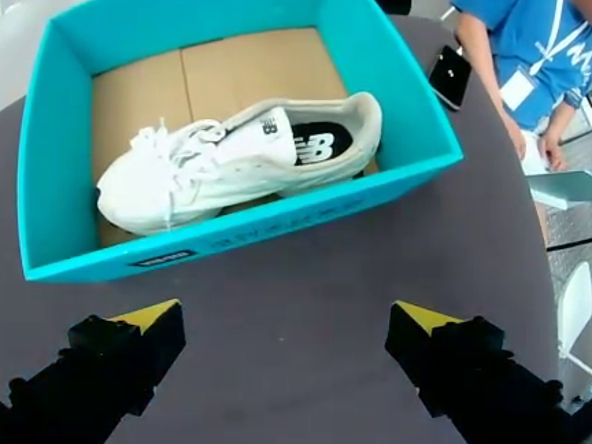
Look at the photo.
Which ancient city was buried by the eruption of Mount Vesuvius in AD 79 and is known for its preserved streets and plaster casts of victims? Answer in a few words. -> Pompeii.
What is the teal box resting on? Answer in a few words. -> A dark tabletop.
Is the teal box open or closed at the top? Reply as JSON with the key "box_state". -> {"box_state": "open"}
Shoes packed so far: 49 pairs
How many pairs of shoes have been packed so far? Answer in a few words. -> 49 pairs.
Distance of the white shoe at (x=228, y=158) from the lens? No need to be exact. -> 23 centimetres
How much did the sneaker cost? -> Can't tell from the photo.
